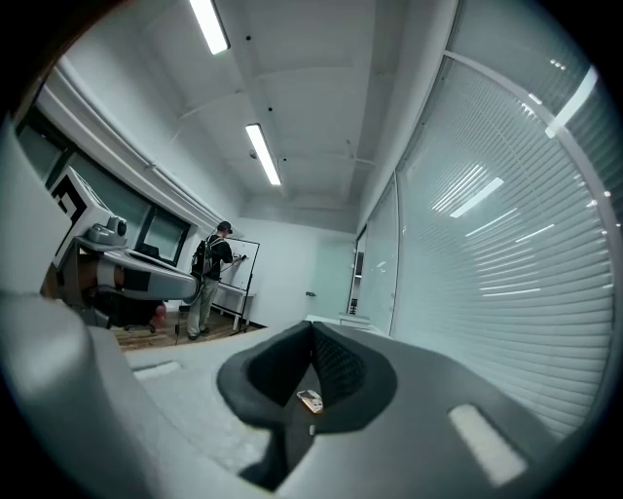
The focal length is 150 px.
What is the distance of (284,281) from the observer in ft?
10.625

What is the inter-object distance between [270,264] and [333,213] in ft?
6.570

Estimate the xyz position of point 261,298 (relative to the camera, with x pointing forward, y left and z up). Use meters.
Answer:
(3.156, 1.185, -1.138)

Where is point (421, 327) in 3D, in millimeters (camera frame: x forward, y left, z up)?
(608, -558, -411)

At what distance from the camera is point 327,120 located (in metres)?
1.882

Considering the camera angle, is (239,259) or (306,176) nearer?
(239,259)

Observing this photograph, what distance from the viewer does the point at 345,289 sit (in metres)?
3.090

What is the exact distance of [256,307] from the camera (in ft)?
10.187

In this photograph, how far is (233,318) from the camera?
3.038 meters

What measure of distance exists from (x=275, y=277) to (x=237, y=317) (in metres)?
1.200

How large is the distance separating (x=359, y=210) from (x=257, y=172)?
104.39 inches

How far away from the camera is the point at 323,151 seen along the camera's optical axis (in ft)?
8.280

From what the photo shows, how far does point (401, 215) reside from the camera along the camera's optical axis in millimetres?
1127

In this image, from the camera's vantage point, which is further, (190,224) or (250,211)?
(250,211)

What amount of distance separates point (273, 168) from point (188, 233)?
7.755 ft

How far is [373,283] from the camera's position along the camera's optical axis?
5.076ft

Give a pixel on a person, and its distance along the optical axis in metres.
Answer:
(205, 278), 1.821 metres

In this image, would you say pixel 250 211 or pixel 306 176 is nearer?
pixel 306 176
